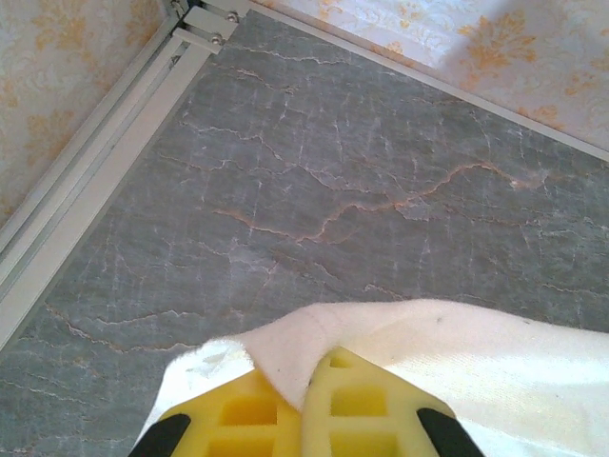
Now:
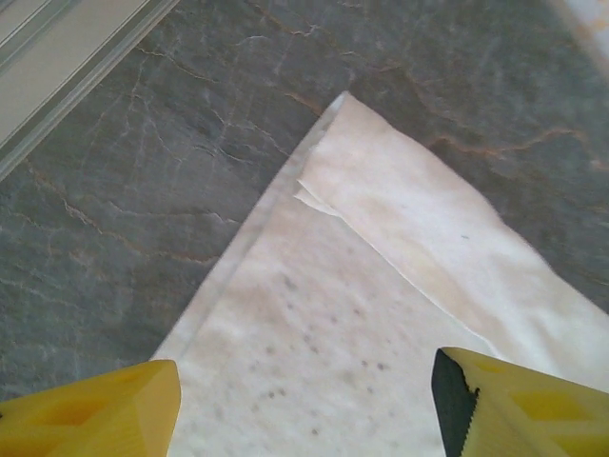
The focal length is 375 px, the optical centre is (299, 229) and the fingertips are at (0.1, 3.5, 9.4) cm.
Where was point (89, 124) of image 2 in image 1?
[81, 269]
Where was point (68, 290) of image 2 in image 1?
[74, 389]
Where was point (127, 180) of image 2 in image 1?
[108, 300]
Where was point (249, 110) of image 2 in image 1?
[187, 230]
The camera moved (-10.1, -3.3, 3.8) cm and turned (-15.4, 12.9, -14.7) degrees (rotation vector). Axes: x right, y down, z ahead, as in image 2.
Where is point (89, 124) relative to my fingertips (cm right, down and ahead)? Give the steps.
In image 1: (81, 269)
Lens distortion: small
With the camera's turn undone = (81, 269) rotated by (15.4, -12.9, 14.7) degrees = (-50, 84)
Parallax in x = -50 - 89 = -139 px
Pixels from centre = -50 - 299 = -349 px
Depth = (focal length * move right - pixels from centre * move ahead) / parallax = (375 * (-10.1) - (-349) * 3.8) / (-139) = (-3787.5 - (-1326.2)) / (-139) = -2461.3 / (-139) = 17.7 cm
Right of the camera = (x - centre x) * depth / focal length = (89 - 299) * 17.7 / 375 = -9.9 cm
Down from the camera = (y - centre y) * depth / focal length = (124 - 229) * 17.7 / 375 = -5.0 cm
Offset = (right, down, depth) - fingertips = (-9.9, -5.0, 17.7) - (0.1, 3.5, 9.4) = (-10.0, -8.5, 8.3) cm
Between the fingers? no
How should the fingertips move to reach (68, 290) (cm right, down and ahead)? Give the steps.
In image 1: (74, 389)
Lens distortion: small
With the camera's turn undone = (74, 389) rotated by (15.4, -12.9, 14.7) degrees = (-68, 220)
Parallax in x = -68 - 68 = -136 px
Pixels from centre = -68 - 299 = -367 px
Depth = (focal length * move right - pixels from centre * move ahead) / parallax = (375 * (-10.1) - (-367) * 3.8) / (-136) = (-3787.5 - (-1394.6)) / (-136) = -2392.9 / (-136) = 17.6 cm
Right of the camera ~ -11.0 cm
Down from the camera ~ 2.9 cm
Offset = (right, down, depth) - fingertips = (-11.0, 2.9, 17.6) - (0.1, 3.5, 9.4) = (-11.1, -0.6, 8.2) cm
Between the fingers? no
